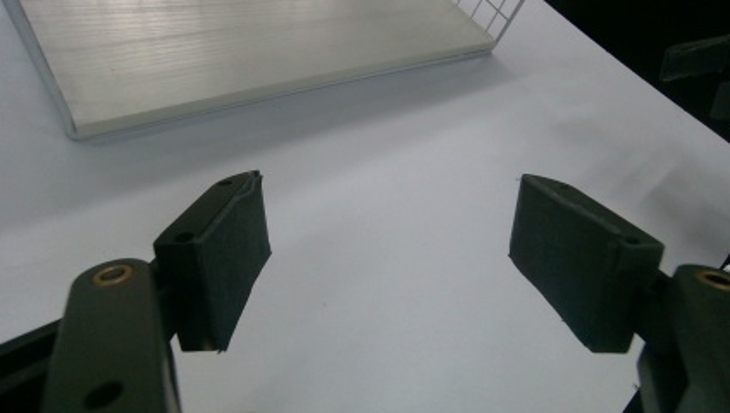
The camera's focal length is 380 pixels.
[INFO] viewer distance to pixel (x=508, y=334) (inches): 8.8
[INFO] range to pixel (x=38, y=271) (inches): 6.7
[INFO] viewer distance to pixel (x=150, y=288) (inches): 2.6
[INFO] depth gap pixel (x=238, y=71) vs pixel (x=303, y=334) (inches): 2.9
[INFO] pixel (x=493, y=78) z distance from camera (inches): 15.4
[INFO] distance from camera to pixel (x=581, y=374) (inches): 8.8
[INFO] point-to-point distance pixel (x=150, y=288)–pixel (x=581, y=374) (inches): 9.7
